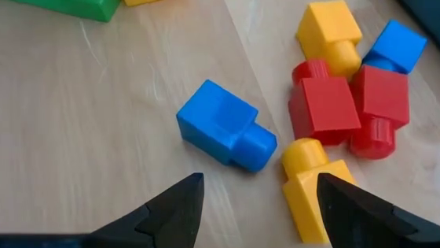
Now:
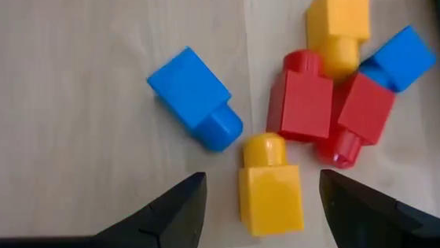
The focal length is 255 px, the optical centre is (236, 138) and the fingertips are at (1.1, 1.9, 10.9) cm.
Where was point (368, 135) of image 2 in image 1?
[397, 115]
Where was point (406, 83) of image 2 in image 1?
[411, 65]
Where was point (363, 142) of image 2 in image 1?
[394, 125]
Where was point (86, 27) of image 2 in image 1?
[107, 93]
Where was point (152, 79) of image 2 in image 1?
[181, 112]
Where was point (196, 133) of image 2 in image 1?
[232, 158]
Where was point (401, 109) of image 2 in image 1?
[414, 94]
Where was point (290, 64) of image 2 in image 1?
[301, 74]
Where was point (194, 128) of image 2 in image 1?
[231, 151]
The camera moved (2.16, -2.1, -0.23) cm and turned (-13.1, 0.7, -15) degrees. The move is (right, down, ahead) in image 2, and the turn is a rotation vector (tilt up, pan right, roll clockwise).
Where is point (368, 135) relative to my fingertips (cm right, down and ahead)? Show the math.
Same point in image 1: (397, 115)
Lens distortion: small
With the camera's turn undone = (397, 115) rotated by (13.1, -0.7, 15) degrees = (405, 99)
Parallax in x = 405 − 368 = 37 px
Pixels from centre = 405 − 236 = 169 px
Depth = (focal length × move right − pixels from centre × move ahead) / parallax = (255 × 2.16 − 169 × (-0.23)) / 37 = (550.8 − (-38.87)) / 37 = 589.67 / 37 = 15.9 cm
Right of the camera = (x − centre x) × depth / focal length = (368 − 236) × 15.9 / 255 = 8.2 cm
Down from the camera = (y − centre y) × depth / focal length = (135 − 138) × 15.9 / 255 = -0.2 cm
Offset = (right, down, depth) − fingertips = (8.2, -0.2, 15.9) − (1.1, 1.9, 10.9) = (7.1, -2.1, 5.0) cm
Would the fingertips close on that exact spot? no
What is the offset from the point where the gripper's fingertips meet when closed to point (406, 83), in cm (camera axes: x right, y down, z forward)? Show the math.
Same point in image 1: (411, 65)
Lens distortion: small
With the camera's turn undone = (411, 65) rotated by (13.1, -0.7, 15) degrees = (441, 51)
Parallax in x = 441 − 406 = 35 px
Pixels from centre = 441 − 236 = 205 px
Depth = (focal length × move right − pixels from centre × move ahead) / parallax = (255 × 2.16 − 205 × (-0.23)) / 35 = (550.8 − (-47.15)) / 35 = 597.95 / 35 = 17.1 cm
Right of the camera = (x − centre x) × depth / focal length = (406 − 236) × 17.1 / 255 = 11.4 cm
Down from the camera = (y − centre y) × depth / focal length = (83 − 138) × 17.1 / 255 = -3.7 cm
Offset = (right, down, depth) − fingertips = (11.4, -3.7, 17.1) − (1.1, 1.9, 10.9) = (10.3, -5.6, 6.2) cm
Would the fingertips close on that exact spot? no
